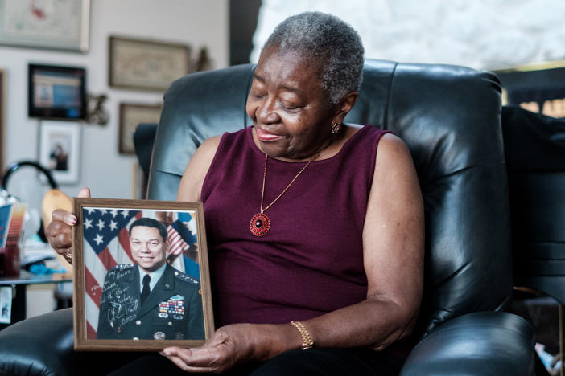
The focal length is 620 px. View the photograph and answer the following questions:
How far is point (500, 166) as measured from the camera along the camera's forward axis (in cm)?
155

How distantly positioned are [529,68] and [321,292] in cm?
270

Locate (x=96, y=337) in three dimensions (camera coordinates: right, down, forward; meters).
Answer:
(-0.34, 0.27, 1.13)

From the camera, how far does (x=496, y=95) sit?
1.62m

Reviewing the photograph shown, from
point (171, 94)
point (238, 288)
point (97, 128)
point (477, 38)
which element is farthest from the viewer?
point (97, 128)

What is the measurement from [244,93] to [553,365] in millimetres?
1535

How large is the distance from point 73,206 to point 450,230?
87 centimetres

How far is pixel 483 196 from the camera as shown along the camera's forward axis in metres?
1.51

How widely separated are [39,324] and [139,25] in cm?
351

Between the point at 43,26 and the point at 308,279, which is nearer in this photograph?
the point at 308,279

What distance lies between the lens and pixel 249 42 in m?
4.67

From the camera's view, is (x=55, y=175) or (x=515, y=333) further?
(x=55, y=175)

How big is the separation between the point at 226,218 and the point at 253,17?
3.46 meters

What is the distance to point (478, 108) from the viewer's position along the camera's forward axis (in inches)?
62.1

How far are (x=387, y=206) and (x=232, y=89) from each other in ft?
2.26

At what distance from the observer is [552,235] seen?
5.87 ft

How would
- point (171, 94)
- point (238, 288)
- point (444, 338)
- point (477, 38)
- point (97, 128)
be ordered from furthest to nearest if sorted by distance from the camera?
point (97, 128), point (477, 38), point (171, 94), point (238, 288), point (444, 338)

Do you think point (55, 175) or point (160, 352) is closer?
point (160, 352)

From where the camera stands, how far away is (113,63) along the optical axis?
4.31 meters

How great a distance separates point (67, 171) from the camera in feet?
13.7

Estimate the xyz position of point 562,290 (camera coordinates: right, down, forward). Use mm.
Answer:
(794, 290, 1761)

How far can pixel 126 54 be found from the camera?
4363 mm

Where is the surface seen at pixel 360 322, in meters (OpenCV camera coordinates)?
(0.15, 0.27, 1.23)
